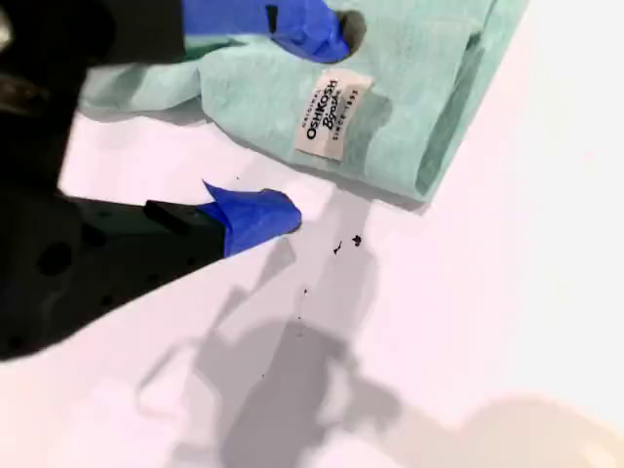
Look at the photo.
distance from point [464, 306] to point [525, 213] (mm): 25
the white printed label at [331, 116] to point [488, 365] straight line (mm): 69
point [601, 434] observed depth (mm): 71
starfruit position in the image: not in this picture
